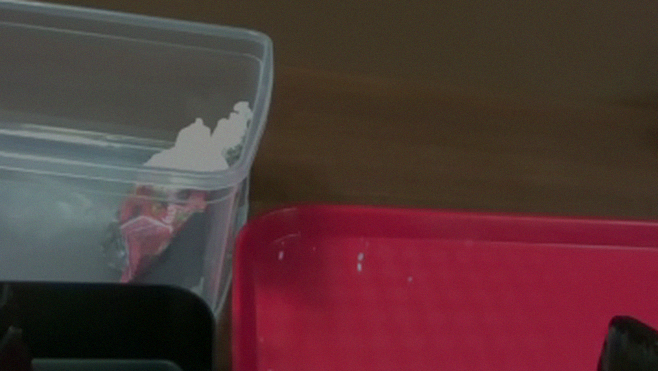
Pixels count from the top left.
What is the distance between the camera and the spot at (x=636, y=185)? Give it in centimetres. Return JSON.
{"value_cm": 51.0}
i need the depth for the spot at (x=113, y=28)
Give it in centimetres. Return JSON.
{"value_cm": 38.3}
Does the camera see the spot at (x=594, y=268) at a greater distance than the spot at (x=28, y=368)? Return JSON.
{"value": true}
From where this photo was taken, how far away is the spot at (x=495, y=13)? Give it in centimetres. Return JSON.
{"value_cm": 59.4}
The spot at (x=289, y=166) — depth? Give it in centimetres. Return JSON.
{"value_cm": 45.8}
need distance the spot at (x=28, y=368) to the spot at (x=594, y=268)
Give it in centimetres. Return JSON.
{"value_cm": 37.9}
